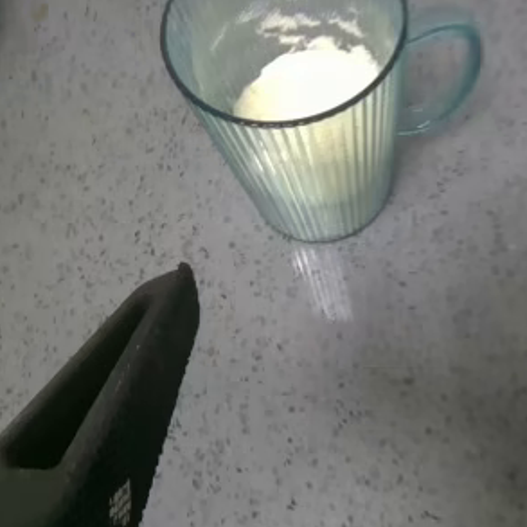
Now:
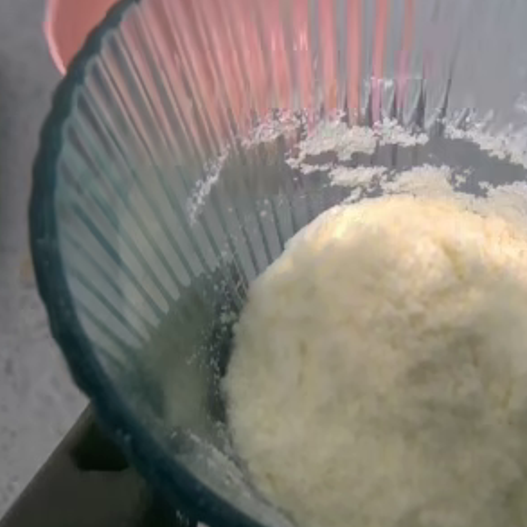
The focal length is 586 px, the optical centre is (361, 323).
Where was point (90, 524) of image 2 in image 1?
on the gripper
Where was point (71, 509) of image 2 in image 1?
on the gripper
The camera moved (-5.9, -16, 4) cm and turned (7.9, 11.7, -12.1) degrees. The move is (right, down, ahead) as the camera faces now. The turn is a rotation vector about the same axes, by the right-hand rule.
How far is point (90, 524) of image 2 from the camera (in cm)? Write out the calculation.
Match in image 1: it moves with the camera, so can't triangulate
Depth by eye ≈ 7.3 cm
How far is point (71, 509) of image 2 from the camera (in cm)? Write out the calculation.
Match in image 1: it moves with the camera, so can't triangulate
Depth by eye ≈ 7.4 cm
